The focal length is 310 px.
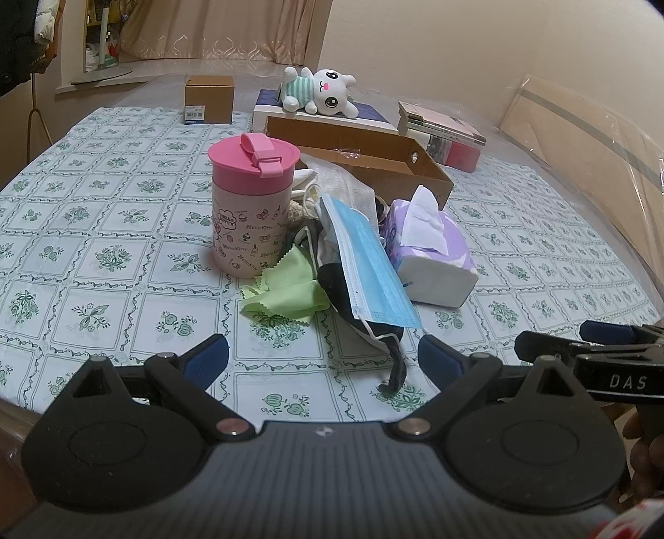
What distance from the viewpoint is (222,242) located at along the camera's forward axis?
0.318 m

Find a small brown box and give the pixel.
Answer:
(210, 99)

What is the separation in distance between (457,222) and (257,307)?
0.415 m

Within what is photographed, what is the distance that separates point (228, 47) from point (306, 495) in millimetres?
2390

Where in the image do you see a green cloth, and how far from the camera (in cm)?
[286, 290], 30.2 cm

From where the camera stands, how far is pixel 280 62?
1.815m

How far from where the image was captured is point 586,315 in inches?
16.10

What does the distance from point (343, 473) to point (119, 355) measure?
10.58 inches

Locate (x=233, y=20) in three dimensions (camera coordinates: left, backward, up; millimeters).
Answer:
(622, -1590, 1678)

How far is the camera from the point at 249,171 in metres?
0.254

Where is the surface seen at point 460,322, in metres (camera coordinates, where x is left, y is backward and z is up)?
(-0.166, -0.345, -0.073)

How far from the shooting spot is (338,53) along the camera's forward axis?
1.290 metres

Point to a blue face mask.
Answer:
(369, 265)

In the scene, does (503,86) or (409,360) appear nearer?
(409,360)

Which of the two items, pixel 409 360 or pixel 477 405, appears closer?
pixel 477 405

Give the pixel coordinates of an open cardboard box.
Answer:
(373,161)

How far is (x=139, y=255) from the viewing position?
322 millimetres

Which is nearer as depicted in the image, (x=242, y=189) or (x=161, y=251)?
(x=242, y=189)

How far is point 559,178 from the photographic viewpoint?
45.46 inches

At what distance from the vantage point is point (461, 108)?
152.8 centimetres

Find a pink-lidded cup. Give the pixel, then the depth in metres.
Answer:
(249, 208), 0.284 metres

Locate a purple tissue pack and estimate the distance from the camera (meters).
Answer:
(432,248), 0.323 meters

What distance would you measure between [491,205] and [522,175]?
51.0 centimetres
